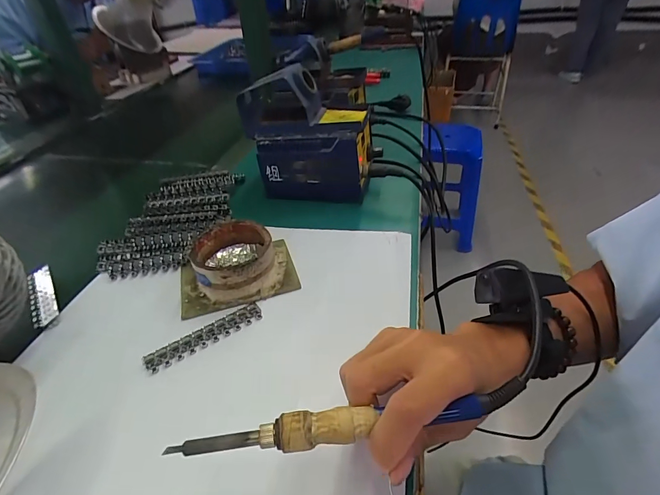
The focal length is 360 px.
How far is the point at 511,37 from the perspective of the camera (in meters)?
2.003

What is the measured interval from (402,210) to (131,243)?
0.352 m

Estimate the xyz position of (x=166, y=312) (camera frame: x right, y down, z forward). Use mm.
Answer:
(-165, 66, 359)

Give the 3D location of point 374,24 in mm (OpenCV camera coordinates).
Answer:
(158, -802, 1318)

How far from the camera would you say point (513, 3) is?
1.865 meters

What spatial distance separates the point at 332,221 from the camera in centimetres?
51.7

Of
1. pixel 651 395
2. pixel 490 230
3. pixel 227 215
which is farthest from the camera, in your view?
pixel 490 230

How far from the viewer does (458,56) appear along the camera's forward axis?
215.3cm

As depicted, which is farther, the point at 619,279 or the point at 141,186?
the point at 141,186

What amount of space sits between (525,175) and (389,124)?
169.2cm

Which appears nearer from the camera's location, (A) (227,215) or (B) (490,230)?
(A) (227,215)

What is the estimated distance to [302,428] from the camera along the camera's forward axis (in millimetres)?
192

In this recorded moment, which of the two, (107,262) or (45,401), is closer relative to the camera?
(45,401)

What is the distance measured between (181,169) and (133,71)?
26.49 inches

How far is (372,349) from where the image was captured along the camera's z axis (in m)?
0.233

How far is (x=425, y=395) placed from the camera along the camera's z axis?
18.8 centimetres

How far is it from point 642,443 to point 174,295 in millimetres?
403

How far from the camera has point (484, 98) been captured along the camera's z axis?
2.484 meters

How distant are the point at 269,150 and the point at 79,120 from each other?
635 mm

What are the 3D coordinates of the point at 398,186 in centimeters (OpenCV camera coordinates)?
(9.3, -8.2, 48.7)

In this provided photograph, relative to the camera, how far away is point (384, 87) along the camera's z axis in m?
0.971

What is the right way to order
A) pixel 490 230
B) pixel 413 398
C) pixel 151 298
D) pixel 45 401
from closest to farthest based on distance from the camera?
pixel 413 398 → pixel 45 401 → pixel 151 298 → pixel 490 230

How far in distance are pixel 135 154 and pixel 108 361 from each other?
724mm
